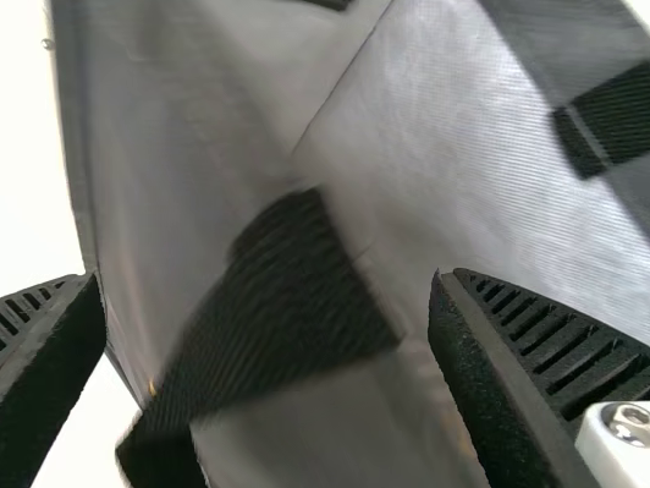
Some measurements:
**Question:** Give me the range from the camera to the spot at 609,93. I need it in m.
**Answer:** about 0.172 metres

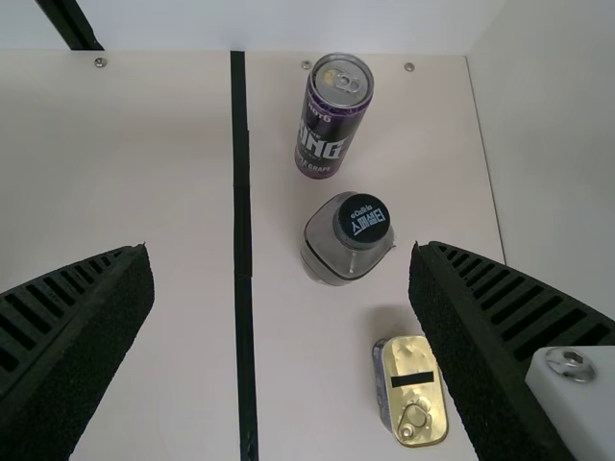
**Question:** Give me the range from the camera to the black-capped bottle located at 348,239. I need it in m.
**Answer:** about 0.271 metres

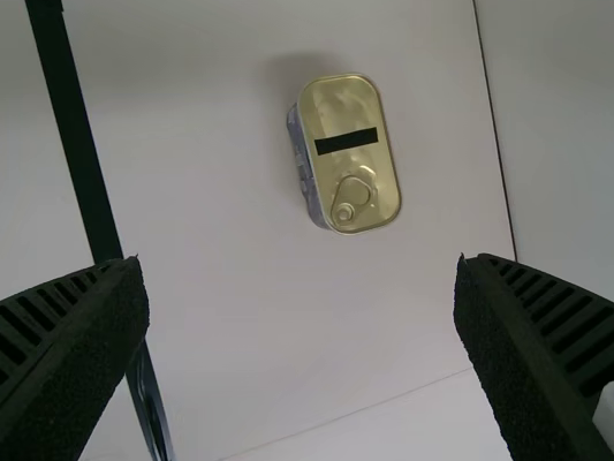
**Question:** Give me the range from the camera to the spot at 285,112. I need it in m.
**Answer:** about 0.328 metres

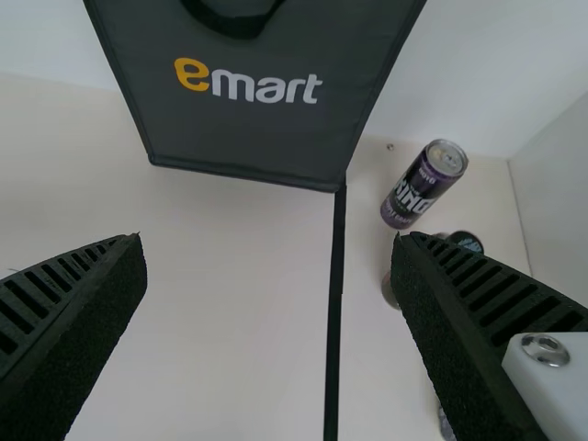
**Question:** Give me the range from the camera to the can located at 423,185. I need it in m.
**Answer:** about 0.455 metres

